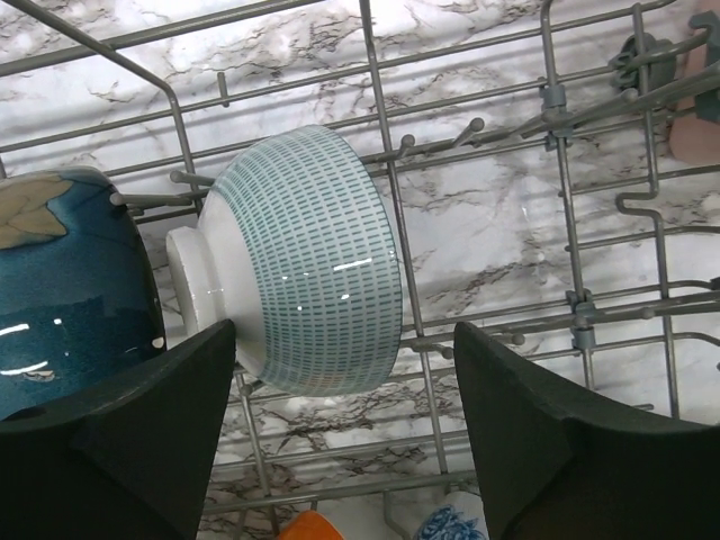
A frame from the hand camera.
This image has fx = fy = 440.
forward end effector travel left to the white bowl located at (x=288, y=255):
0.6 in.
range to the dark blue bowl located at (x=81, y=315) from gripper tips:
3.5 in.
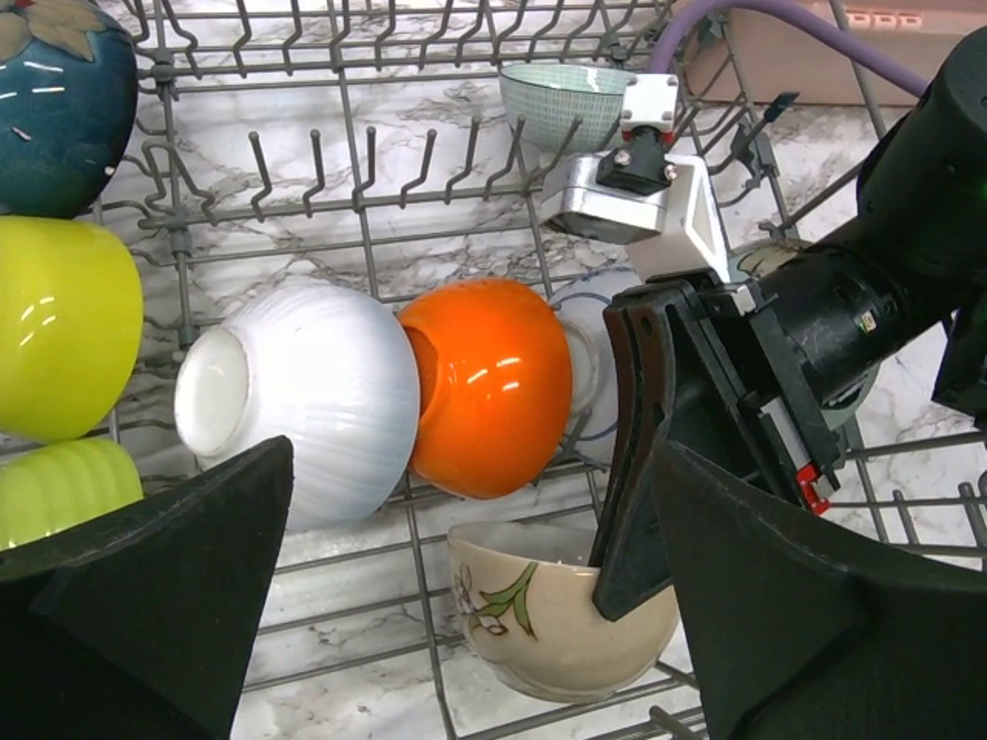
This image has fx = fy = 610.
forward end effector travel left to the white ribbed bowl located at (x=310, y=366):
3.1 in.
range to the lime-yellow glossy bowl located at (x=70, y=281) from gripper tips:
8.6 in.
